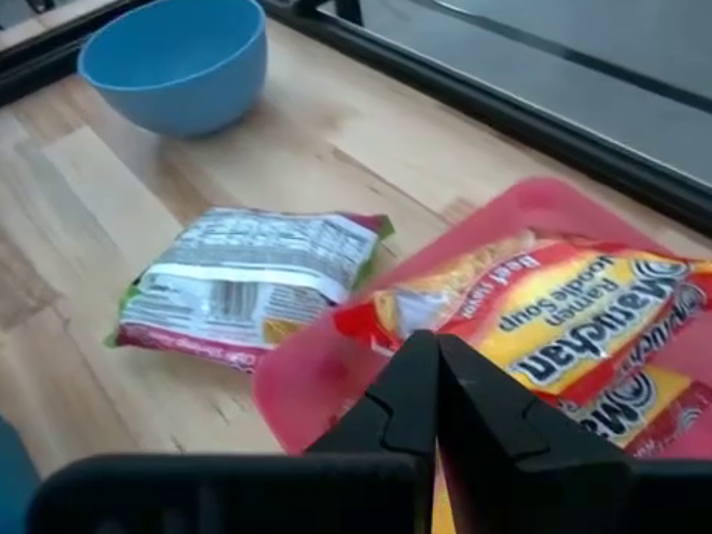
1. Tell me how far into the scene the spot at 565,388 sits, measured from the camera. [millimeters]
166 mm.
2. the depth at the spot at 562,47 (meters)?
Maybe 1.985 m.
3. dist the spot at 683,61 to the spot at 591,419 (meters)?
Close to 2.150 m.
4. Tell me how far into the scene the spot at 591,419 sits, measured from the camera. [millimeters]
197 mm.
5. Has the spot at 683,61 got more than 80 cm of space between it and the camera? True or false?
True
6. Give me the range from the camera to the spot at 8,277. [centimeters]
37.7 cm from the camera.
